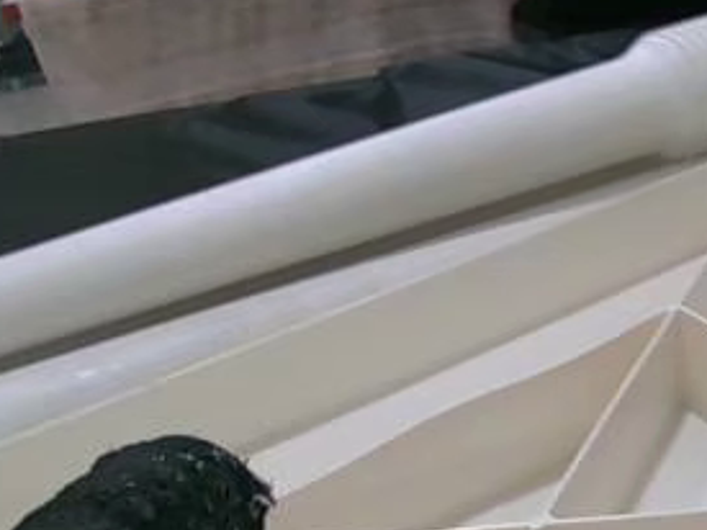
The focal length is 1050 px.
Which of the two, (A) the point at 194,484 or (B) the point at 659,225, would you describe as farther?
(B) the point at 659,225

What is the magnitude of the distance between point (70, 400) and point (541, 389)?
138 mm

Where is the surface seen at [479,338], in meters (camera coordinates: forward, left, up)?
(0.344, -0.043, -0.024)

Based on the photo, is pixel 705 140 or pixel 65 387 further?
pixel 705 140

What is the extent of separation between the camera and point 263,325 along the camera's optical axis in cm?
34.6

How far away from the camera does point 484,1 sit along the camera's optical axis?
1.127m

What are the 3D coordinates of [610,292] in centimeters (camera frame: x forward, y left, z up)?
(35.8, -9.1, -0.9)

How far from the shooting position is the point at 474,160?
0.374 m

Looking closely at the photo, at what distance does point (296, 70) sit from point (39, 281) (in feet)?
2.790

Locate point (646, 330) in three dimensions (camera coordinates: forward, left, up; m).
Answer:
(0.288, -0.084, -0.018)

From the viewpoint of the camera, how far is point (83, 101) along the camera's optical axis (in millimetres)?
1174

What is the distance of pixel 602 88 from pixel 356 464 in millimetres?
191

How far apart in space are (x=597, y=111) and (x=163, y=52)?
2.751ft

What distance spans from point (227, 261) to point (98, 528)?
276mm

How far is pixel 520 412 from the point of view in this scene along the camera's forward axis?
0.911 feet

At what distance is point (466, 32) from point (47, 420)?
90.3 cm

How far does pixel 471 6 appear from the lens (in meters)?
1.130

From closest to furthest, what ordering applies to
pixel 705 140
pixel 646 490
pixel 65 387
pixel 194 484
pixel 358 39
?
pixel 194 484 → pixel 646 490 → pixel 65 387 → pixel 705 140 → pixel 358 39

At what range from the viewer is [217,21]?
114.1cm

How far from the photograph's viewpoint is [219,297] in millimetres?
357

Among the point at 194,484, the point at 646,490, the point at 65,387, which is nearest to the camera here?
the point at 194,484

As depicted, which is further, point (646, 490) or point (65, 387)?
point (65, 387)

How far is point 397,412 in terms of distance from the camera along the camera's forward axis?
32.3 cm
